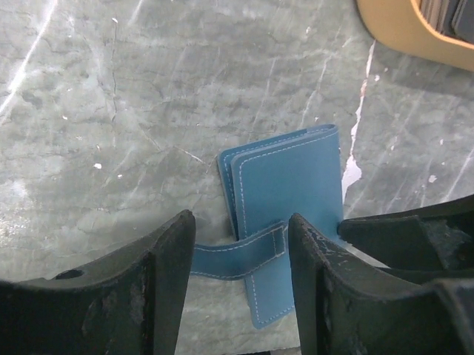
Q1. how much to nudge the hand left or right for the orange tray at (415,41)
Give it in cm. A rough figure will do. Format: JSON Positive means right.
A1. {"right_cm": 10}

